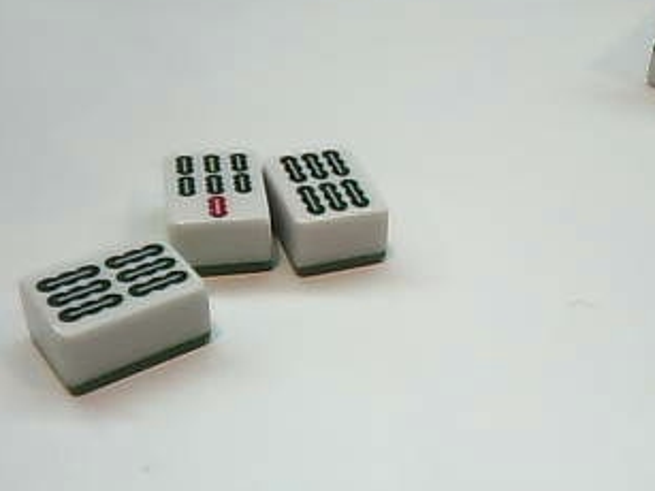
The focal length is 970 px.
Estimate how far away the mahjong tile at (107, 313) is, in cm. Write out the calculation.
Actual span ≈ 4.7 cm
Opposite edges: (34, 343), (196, 278)
Apparent span = √((196 − 34)² + (343 − 278)²) = 175 px
Distance from the camera = focal length × actual span ÷ apparent span = 970 × 4.7 ÷ 175 = 26.1 cm
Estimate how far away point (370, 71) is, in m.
0.443
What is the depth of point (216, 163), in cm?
32.9
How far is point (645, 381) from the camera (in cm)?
29.7
